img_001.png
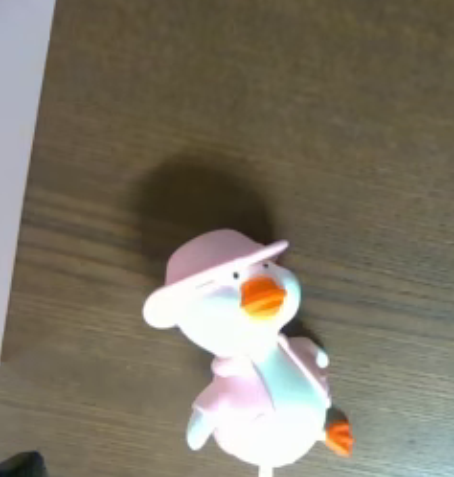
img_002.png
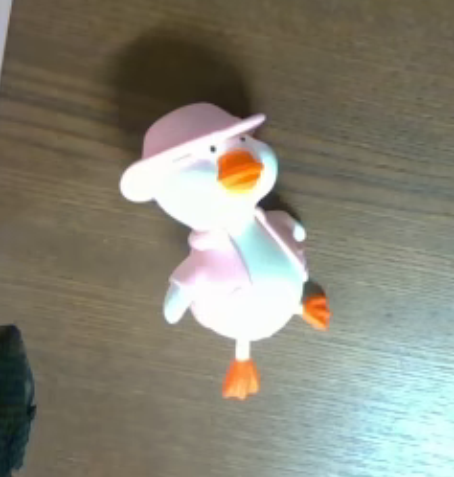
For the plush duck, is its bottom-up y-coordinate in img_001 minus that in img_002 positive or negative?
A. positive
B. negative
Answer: B
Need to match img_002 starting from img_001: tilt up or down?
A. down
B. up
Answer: A
